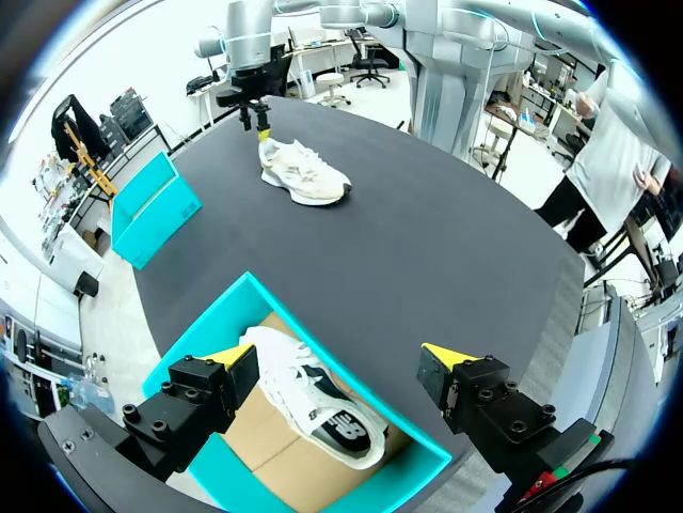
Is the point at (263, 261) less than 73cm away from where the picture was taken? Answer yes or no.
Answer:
yes
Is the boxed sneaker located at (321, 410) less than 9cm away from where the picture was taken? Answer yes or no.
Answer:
no
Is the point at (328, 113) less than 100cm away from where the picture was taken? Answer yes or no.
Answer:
yes
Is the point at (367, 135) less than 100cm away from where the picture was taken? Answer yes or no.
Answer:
yes
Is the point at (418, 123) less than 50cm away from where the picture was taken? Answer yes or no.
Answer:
no
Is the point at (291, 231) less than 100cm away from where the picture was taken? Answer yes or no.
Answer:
yes
